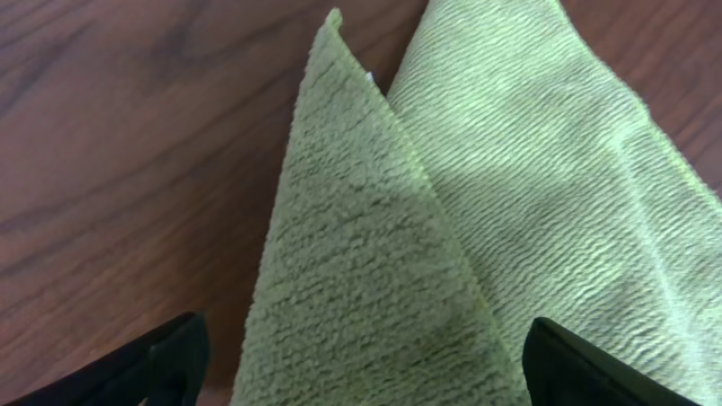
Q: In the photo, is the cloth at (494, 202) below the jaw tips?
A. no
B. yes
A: A. no
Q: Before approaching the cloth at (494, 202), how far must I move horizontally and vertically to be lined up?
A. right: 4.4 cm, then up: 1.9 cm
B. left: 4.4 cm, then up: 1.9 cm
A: A. right: 4.4 cm, then up: 1.9 cm
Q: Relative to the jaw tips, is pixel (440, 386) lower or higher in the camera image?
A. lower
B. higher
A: A. lower
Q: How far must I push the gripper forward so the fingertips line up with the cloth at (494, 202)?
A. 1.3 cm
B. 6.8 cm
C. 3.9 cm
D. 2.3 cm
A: C. 3.9 cm
